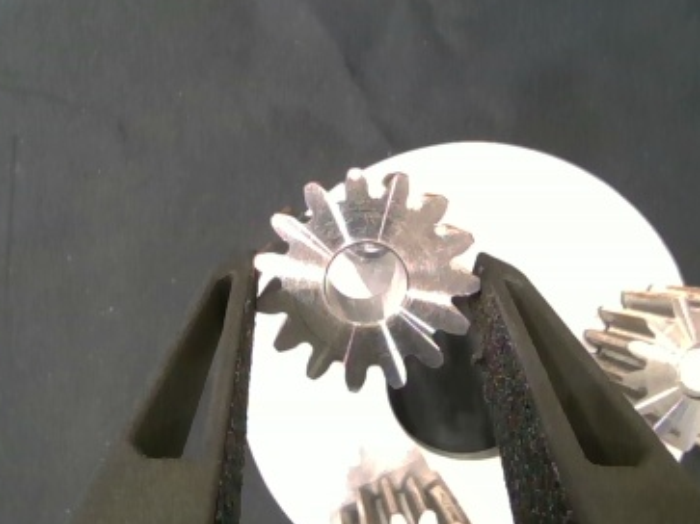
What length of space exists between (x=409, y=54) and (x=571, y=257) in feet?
0.253

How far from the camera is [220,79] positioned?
0.187m

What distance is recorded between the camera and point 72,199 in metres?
0.184

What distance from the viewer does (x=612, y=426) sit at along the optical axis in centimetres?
8.6

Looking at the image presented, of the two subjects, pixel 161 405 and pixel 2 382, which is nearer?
pixel 161 405

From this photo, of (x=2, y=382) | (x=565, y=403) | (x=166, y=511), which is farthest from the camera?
(x=2, y=382)

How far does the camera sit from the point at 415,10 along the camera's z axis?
0.192m

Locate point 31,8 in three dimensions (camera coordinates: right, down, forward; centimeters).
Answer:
(-9.5, -7.5, 18.3)

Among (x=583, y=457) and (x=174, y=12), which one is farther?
(x=174, y=12)

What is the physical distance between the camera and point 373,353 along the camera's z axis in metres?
0.109

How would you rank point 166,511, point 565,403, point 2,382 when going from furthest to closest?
point 2,382
point 565,403
point 166,511

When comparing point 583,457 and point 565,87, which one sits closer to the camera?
point 583,457

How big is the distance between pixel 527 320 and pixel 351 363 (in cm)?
3.0

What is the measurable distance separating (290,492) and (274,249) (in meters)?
0.100

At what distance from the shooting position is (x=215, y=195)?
18.7cm

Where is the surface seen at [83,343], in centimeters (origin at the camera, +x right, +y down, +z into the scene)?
(-8.1, 2.5, 18.4)

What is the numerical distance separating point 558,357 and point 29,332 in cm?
15.5

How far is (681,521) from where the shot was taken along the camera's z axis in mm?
71

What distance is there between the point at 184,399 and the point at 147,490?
0.019m

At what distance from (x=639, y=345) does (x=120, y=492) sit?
0.463ft

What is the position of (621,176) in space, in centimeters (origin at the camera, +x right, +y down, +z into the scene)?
(8.3, -2.6, 19.8)

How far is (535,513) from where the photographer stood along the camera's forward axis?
3.42 inches

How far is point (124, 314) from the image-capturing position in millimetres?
185
